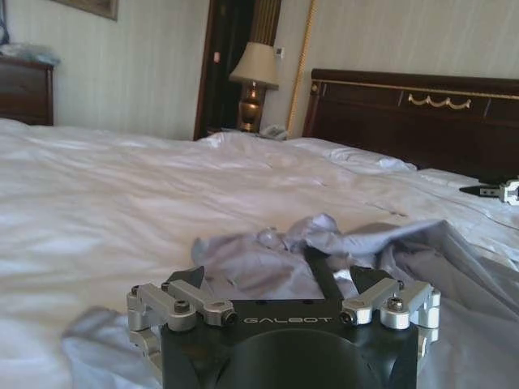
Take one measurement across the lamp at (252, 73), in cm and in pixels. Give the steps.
True span ≈ 72.8 cm
Endpoints: (249, 42), (258, 128)
Apparent span = √((258 − 249)² + (128 − 42)²) = 86 px
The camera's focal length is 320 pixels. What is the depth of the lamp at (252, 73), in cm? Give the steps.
Distance from the camera = focal length × true span ÷ apparent span = 320 × 72.8 ÷ 86 = 270.9 cm
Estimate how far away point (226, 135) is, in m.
1.863
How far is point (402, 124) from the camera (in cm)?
202.6
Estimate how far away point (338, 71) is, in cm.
231.8
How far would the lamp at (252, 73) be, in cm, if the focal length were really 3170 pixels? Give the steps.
Distance from the camera = focal length × true span ÷ apparent span = 3170 × 72.8 ÷ 86 = 2683.4 cm
